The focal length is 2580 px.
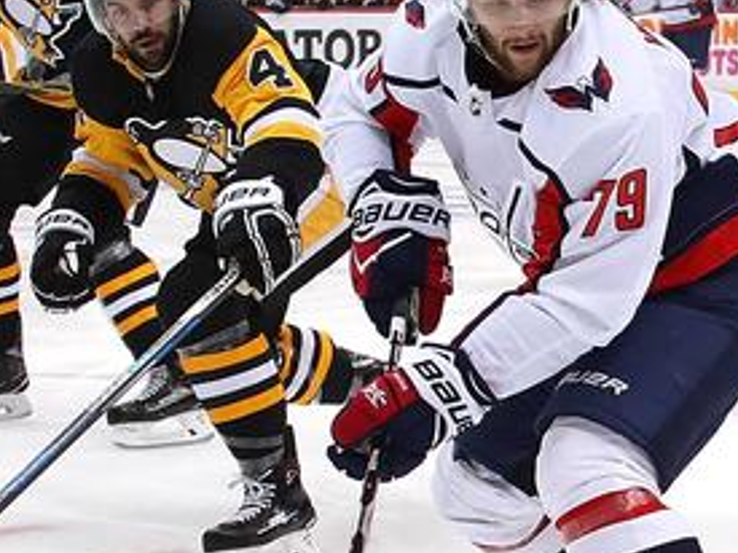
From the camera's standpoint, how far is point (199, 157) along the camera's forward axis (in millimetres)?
4276

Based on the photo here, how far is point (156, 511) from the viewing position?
171 inches

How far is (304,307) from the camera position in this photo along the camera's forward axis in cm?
688

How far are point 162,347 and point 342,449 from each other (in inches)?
28.1

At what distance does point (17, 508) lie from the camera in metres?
4.33

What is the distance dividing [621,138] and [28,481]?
3.23 feet

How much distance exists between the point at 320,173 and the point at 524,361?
4.39 feet

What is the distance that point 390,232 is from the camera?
3059 millimetres

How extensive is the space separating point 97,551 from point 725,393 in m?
1.49

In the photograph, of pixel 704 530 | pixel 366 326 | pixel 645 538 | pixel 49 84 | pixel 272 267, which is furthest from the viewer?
pixel 366 326

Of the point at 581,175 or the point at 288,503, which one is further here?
the point at 288,503

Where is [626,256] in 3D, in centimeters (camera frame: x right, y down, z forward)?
(26, -2, 267)

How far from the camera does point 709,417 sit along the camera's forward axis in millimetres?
2789

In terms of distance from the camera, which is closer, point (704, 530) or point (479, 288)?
point (704, 530)

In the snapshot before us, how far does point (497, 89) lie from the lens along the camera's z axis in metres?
2.76

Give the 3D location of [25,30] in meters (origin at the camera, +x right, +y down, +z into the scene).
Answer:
(-0.70, -0.50, 5.23)

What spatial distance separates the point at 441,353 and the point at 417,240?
1.26ft

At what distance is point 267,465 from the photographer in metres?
4.00

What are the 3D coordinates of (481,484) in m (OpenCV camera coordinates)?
(0.13, 0.24, 3.02)

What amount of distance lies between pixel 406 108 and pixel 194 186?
1364 mm

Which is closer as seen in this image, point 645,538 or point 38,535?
point 645,538

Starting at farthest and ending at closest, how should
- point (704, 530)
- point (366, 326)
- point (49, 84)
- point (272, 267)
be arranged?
point (366, 326)
point (49, 84)
point (704, 530)
point (272, 267)

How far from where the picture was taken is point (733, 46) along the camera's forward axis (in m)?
16.6
